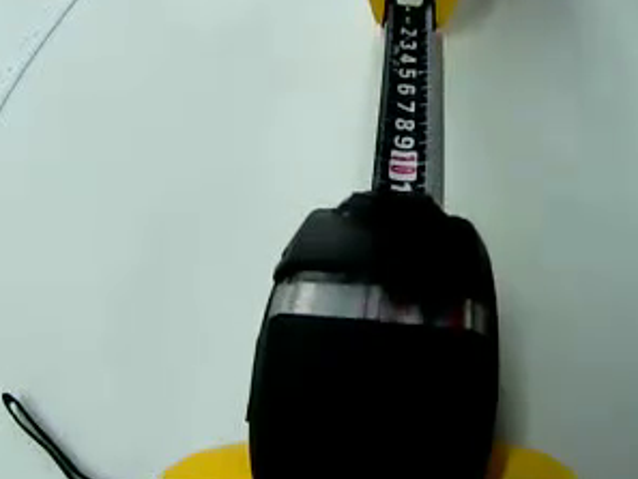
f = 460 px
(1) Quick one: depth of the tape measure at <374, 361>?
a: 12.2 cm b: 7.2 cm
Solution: b
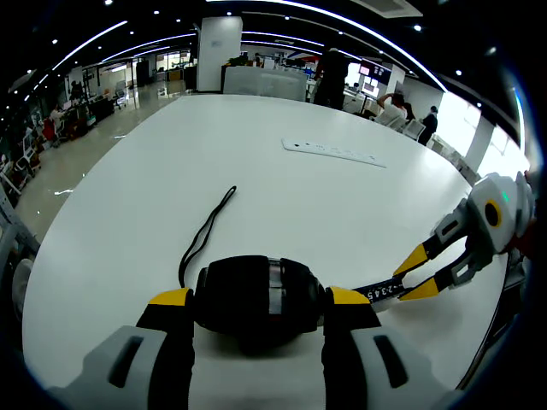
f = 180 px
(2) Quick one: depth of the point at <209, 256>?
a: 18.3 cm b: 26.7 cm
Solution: a
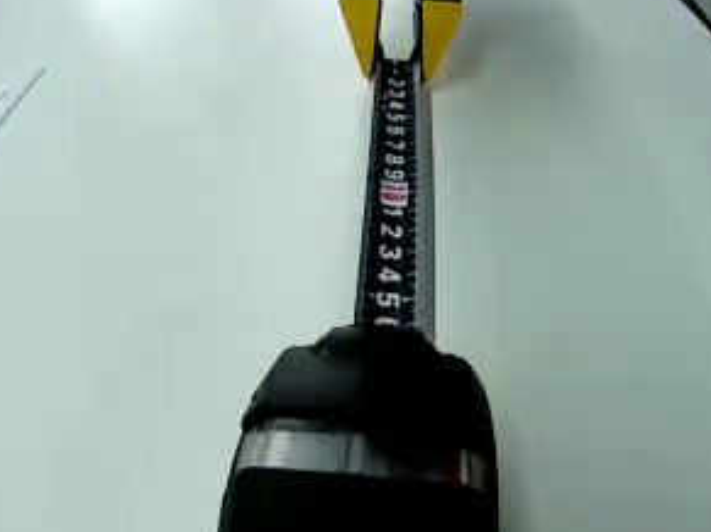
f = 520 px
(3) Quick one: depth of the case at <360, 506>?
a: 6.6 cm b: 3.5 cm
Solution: a
